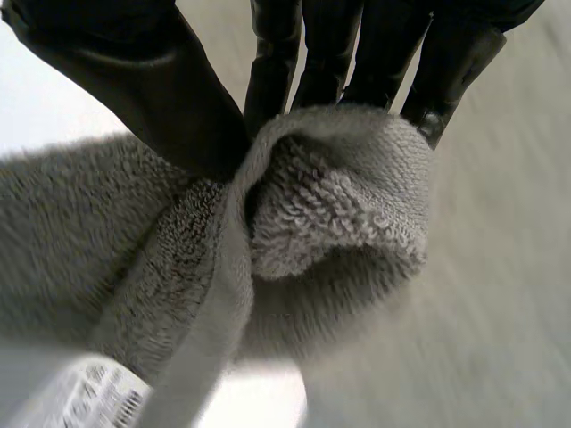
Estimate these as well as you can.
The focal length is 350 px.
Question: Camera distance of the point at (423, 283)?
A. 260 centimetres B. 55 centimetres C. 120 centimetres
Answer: B

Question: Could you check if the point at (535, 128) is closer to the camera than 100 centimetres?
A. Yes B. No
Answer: A

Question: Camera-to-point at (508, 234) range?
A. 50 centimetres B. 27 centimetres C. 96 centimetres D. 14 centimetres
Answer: A

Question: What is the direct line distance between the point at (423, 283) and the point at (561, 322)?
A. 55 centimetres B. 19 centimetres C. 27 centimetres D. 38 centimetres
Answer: B

